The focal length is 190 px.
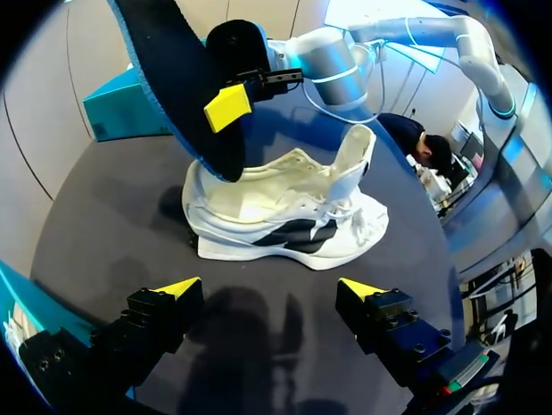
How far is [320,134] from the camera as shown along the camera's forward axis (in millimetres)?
456

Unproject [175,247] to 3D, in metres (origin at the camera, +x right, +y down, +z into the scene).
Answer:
(-0.137, 0.054, 0.227)

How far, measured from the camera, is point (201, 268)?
0.22 meters

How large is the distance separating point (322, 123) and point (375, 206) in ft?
1.14

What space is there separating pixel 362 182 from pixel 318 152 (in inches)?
4.64

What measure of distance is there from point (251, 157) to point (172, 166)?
0.506ft

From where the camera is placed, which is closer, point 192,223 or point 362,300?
point 362,300

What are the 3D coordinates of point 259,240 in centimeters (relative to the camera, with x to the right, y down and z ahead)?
(-1.7, 3.5, 19.6)

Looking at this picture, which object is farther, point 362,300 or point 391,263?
point 391,263

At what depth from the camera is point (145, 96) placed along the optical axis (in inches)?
10.61

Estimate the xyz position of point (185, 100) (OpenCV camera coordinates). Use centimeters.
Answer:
(-5.4, -6.5, 9.1)

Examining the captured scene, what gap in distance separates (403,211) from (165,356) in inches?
19.36

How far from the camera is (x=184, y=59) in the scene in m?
0.08

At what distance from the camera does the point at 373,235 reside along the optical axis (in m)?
0.23

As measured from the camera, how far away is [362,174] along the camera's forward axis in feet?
0.46

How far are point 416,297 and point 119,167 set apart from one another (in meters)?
0.63

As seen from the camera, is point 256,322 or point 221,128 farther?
point 256,322

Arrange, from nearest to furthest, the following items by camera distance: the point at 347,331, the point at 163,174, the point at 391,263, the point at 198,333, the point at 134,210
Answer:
the point at 198,333, the point at 347,331, the point at 134,210, the point at 391,263, the point at 163,174

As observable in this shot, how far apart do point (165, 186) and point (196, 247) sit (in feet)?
0.42

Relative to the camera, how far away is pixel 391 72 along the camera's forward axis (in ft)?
4.62

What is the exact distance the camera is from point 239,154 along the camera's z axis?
0.17 m

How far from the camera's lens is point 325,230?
0.21 metres

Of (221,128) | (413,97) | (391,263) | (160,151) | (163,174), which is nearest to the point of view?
(221,128)
